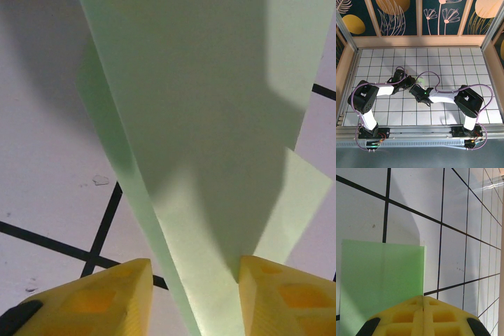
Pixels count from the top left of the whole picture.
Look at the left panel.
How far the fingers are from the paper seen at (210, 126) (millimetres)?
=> 56 millimetres.
